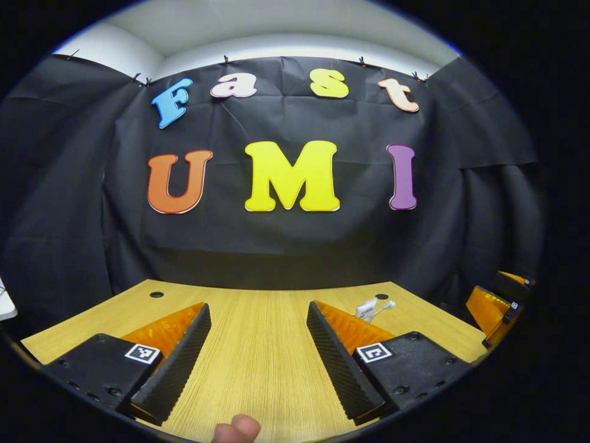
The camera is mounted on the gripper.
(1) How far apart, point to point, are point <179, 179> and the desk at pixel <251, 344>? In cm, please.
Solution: Best guess: 58.5 cm.
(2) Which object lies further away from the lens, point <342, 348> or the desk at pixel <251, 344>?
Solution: The farther one is the desk at pixel <251, 344>.
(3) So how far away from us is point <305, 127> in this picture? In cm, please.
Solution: It's about 56.5 cm away.
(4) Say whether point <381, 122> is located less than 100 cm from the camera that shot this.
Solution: Yep.
